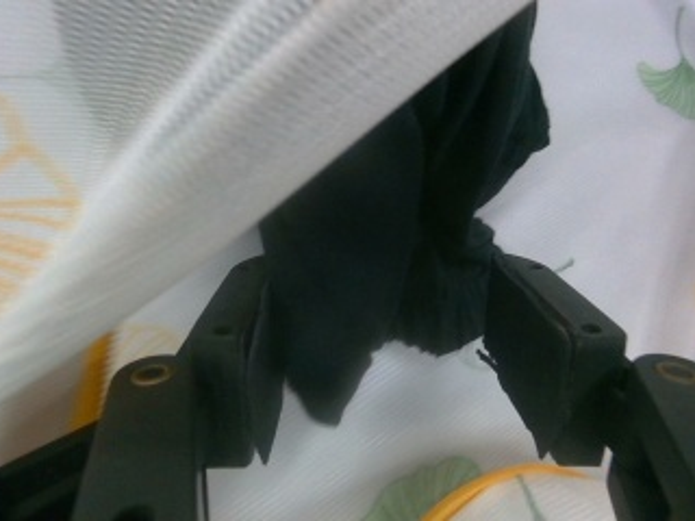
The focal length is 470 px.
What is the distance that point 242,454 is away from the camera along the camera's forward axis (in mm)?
73

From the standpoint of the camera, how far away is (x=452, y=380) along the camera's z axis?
0.477 feet

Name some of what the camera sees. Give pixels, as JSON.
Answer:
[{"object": "raised mesh", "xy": [150, 163]}, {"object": "black cloth", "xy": [402, 218]}]

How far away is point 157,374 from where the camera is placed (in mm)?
69

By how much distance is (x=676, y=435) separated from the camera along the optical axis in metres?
0.056

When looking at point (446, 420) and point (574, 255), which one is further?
point (574, 255)

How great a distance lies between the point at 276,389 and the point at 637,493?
60 mm

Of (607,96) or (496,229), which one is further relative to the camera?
(607,96)

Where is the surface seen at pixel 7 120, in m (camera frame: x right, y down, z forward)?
(-0.094, -0.039, 0.128)

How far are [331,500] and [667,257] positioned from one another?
0.151 m

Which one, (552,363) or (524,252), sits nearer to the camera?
(552,363)

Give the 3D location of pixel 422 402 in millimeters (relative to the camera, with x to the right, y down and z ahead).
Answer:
(22, 43, 142)

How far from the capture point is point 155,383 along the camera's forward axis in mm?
66

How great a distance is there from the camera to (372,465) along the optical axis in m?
0.133

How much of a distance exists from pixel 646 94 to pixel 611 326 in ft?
0.552

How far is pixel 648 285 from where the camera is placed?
173 mm

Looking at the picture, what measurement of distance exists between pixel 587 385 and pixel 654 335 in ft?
0.395

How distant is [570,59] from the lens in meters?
0.191
